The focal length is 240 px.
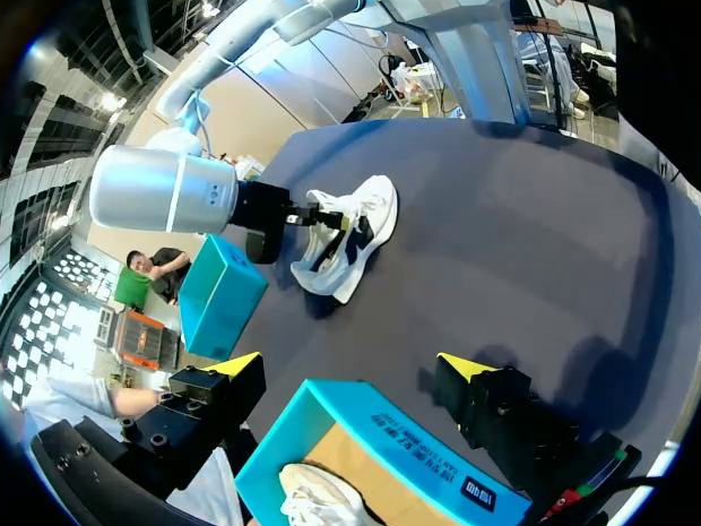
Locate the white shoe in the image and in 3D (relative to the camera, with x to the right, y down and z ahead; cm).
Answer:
(346, 235), at (-0.7, -4.8, 42.2)

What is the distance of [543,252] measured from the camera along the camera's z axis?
0.285 m

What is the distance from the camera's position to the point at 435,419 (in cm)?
28.1

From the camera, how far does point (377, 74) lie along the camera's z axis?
231.1 cm

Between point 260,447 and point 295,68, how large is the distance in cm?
271.5

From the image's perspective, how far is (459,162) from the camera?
44.9 cm

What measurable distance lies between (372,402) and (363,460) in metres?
0.130

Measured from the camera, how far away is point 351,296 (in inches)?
18.43

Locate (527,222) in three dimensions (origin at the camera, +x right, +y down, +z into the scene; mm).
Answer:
(298, -70, 318)

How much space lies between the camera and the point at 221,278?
0.550 meters

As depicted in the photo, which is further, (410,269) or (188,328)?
(188,328)

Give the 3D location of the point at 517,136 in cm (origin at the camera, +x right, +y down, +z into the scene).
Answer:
(37.1, -28.5, 38.1)

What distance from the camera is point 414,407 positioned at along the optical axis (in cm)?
30.7

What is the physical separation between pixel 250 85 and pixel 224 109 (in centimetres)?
33.0

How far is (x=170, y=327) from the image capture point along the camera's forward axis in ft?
10.438

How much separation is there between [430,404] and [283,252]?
21.64 inches

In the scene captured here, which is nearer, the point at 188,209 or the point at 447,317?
the point at 188,209
